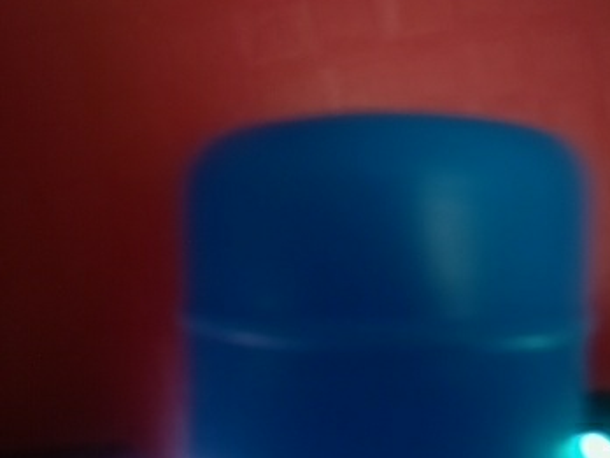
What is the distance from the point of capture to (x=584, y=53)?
76mm

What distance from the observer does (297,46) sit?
7.6 cm

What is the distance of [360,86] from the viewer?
3.01 inches

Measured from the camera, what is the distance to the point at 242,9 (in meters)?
0.076

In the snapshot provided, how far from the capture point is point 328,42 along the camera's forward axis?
7.6cm

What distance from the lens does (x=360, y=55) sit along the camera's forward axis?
7.7cm
